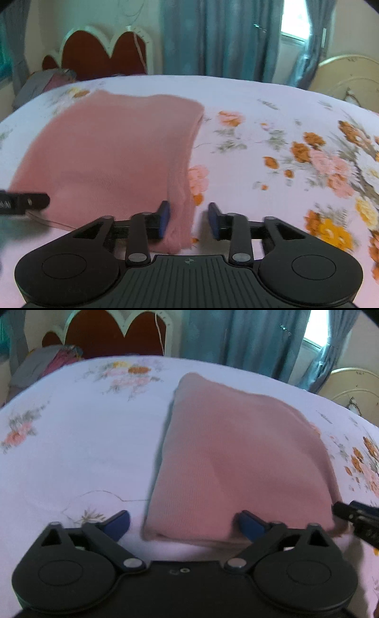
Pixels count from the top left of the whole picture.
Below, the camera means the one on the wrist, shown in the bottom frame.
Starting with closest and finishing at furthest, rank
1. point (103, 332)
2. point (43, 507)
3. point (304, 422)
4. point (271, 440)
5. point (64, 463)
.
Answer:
point (43, 507) → point (64, 463) → point (271, 440) → point (304, 422) → point (103, 332)

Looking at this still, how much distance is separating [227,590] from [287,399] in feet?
1.52

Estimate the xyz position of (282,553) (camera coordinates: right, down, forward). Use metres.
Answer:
(0.041, 0.035, 0.061)

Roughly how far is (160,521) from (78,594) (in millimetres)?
88

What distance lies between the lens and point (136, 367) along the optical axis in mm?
381

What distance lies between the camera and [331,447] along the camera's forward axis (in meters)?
0.27

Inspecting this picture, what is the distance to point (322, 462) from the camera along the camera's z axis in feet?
0.62

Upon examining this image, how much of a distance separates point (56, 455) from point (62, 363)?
1.28 m

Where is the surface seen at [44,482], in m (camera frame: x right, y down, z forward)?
(-0.151, 0.013, 0.144)

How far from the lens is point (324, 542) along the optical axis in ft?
0.23

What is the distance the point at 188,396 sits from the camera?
0.649 feet

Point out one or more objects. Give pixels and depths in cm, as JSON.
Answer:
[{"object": "pink knitted garment", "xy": [237, 457], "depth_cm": 16.2}, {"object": "floral bedsheet", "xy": [70, 451], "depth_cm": 17.7}]

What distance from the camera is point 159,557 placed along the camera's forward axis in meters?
0.12

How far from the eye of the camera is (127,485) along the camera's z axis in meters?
0.16

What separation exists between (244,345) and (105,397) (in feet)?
3.94

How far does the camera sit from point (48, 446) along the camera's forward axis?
0.18m

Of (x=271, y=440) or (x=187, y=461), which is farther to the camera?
(x=271, y=440)

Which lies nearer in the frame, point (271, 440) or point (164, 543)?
point (164, 543)
